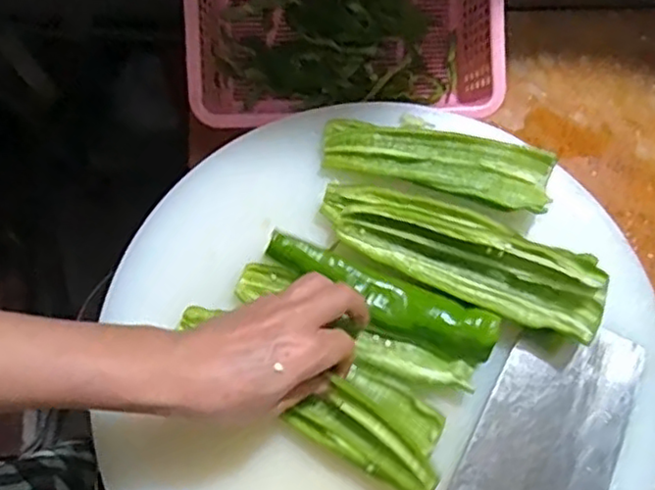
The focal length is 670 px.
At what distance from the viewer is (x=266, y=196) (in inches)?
19.52

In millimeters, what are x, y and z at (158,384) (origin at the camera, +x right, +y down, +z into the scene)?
(-89, 73, 351)

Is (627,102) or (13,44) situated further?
(13,44)

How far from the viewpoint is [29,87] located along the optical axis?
0.934m

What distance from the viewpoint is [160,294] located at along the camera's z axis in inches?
19.06

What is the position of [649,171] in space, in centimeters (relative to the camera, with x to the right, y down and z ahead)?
(28.8, -6.5, 59.8)

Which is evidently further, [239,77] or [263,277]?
[239,77]

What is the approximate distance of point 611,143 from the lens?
23.82 inches

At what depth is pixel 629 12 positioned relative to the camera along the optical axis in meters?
0.635

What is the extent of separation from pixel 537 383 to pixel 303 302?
0.181 m

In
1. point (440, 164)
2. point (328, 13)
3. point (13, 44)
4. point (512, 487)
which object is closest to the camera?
point (512, 487)

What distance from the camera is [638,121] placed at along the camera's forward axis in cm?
61.0

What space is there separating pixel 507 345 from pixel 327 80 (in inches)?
11.00

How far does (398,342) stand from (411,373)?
2.7 centimetres

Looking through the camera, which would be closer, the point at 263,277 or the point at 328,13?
the point at 263,277

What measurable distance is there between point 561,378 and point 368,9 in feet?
1.123

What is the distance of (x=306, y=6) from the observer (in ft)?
1.896

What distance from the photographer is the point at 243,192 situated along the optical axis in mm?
496

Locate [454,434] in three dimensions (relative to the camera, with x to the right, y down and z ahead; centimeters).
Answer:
(8.6, 12.9, 45.3)

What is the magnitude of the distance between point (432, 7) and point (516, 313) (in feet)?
0.979

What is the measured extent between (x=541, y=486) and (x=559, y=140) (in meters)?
0.311

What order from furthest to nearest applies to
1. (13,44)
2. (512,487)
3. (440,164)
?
1. (13,44)
2. (440,164)
3. (512,487)

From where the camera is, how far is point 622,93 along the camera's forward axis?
0.617 meters
